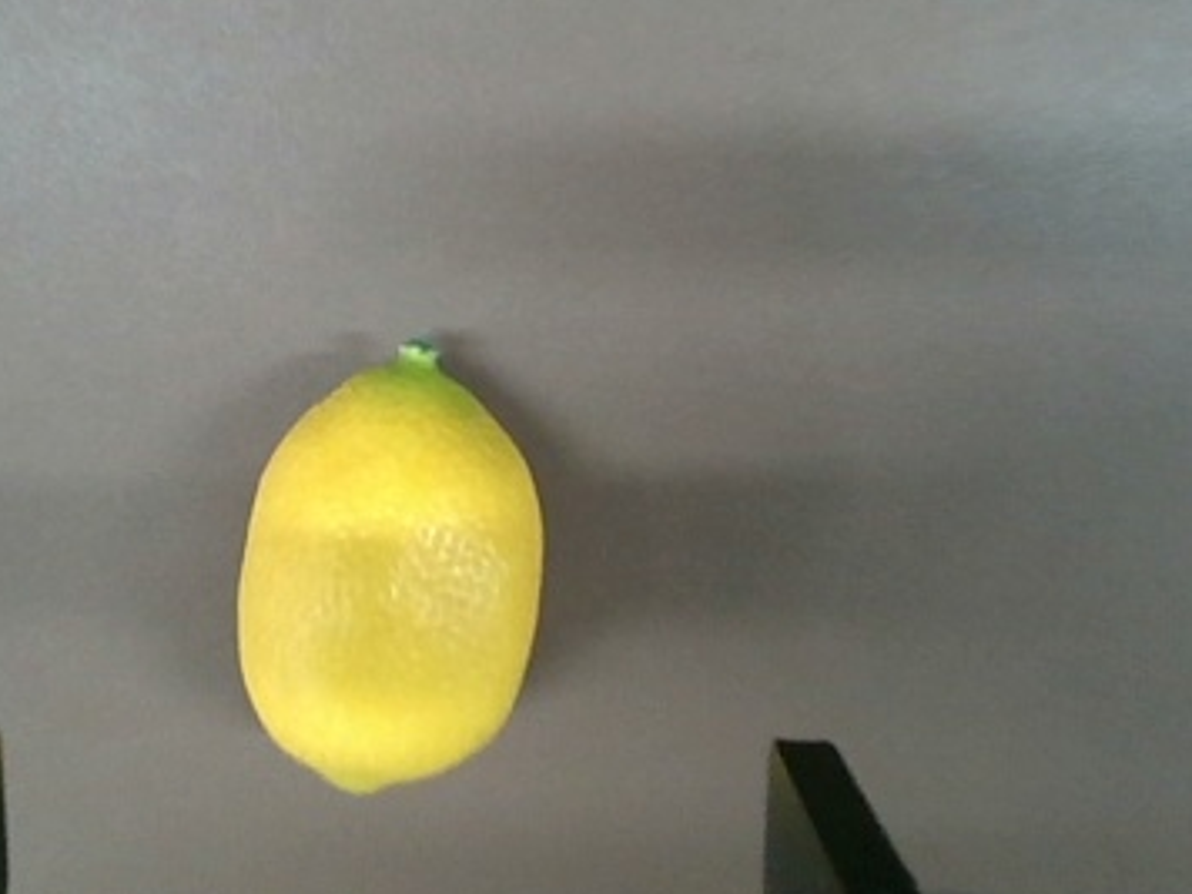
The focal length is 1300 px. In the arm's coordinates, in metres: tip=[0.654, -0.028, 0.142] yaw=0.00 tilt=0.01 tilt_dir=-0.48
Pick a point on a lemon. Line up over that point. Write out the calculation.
Lemon: pixel (386, 601)
Going straight down, the gripper lands at: (409, 599)
Error right in the image: about -0.005 m
Error up in the image: about 0.000 m
Image right, in the arm's axes = (cos(yaw), sin(yaw)) = (cos(0.00), sin(0.00)) = (1.000, 0.000)
Image up, in the arm's axes = (-sin(yaw), cos(yaw)) = (0.000, 1.000)
Move = error right * image right + error up * image up = -0.005 * (1.000, 0.000) + 0.000 * (0.000, 1.000) = (-0.005, 0.000) m
Target = tip + move = (0.654, -0.028) + (-0.005, 0.000) = (0.649, -0.028) m
Length of the move = sqrt((-0.005)^2 + 0.000^2) = 0.005 m
Lined up before the move (within 0.02 m)? 0.005 < 0.02, so yes
